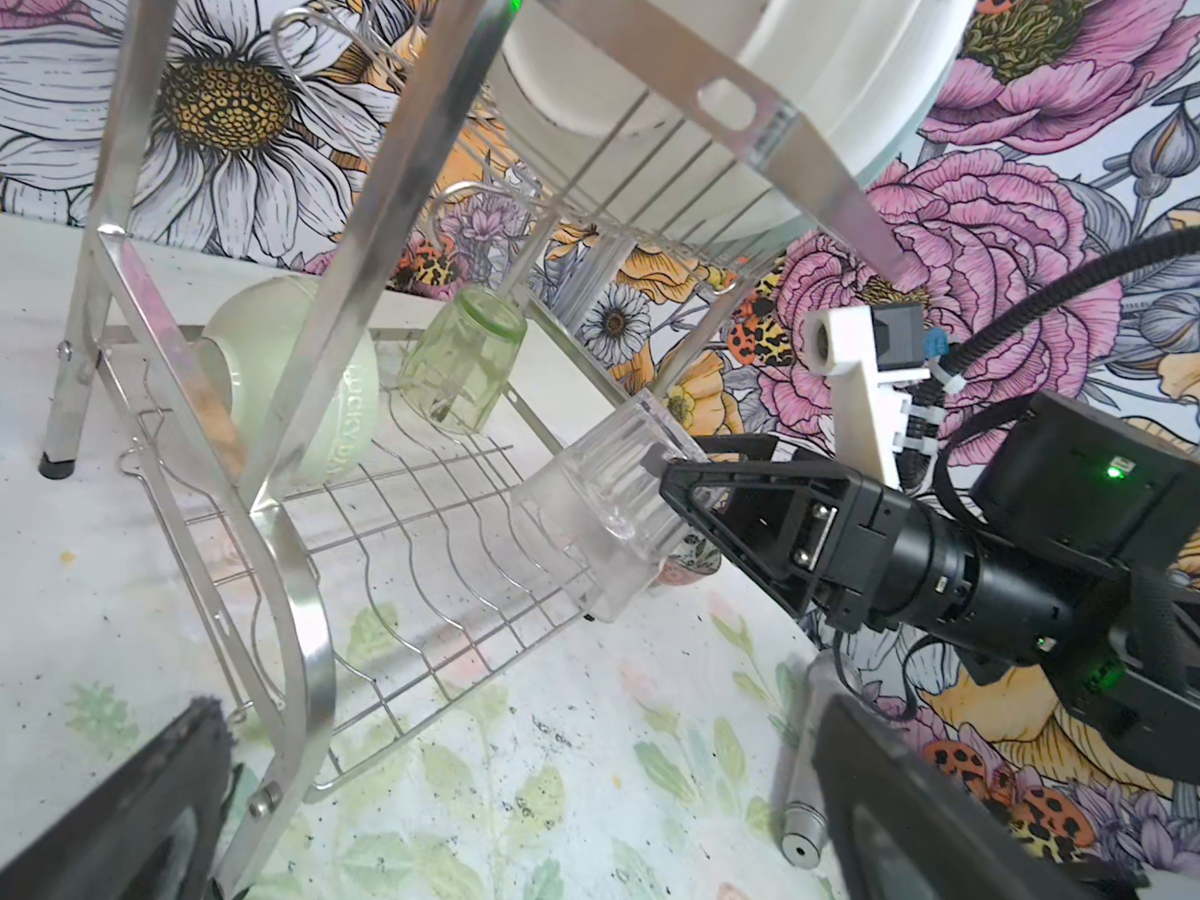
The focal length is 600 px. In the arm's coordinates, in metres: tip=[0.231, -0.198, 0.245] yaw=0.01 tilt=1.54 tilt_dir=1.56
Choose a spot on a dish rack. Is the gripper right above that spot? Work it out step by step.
Dish rack: pixel (391, 557)
Spot straight below the gripper: below the image
Gap right in the image ≈ 0.031 m
Gap up in the image ≈ 0.266 m
Image right, in the arm's axes = (cos(yaw), sin(yaw)) = (cos(0.01), sin(0.01)) = (1.000, 0.010)
Image up, in the arm's axes = (-sin(yaw), cos(yaw)) = (-0.010, 1.000)
Move = gap right * image right + gap up * image up = 0.031 * (1.000, 0.010) + 0.266 * (-0.010, 1.000) = (0.028, 0.266) m
Target = tip + move = (0.231, -0.198) + (0.028, 0.266) = (0.259, 0.068) m
Length of the move = sqrt(0.028^2 + 0.266^2) = 0.267 m
Lined up (within 0.02 m)? 0.267 >= 0.02, so no
